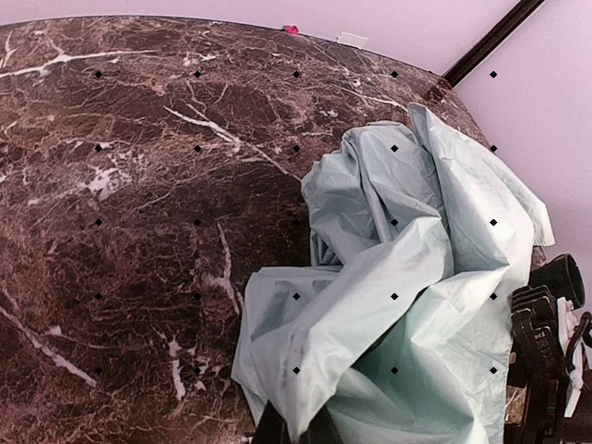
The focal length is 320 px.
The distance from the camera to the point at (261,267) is 0.23 m.
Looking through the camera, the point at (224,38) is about 0.34 m away.
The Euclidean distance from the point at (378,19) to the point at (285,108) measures 0.33 m.
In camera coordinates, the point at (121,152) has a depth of 0.22 m.
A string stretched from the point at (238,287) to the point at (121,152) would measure 0.14 m.
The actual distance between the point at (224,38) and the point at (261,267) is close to 0.29 m.
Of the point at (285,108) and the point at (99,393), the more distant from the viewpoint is the point at (285,108).
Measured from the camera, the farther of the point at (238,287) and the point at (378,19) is the point at (378,19).
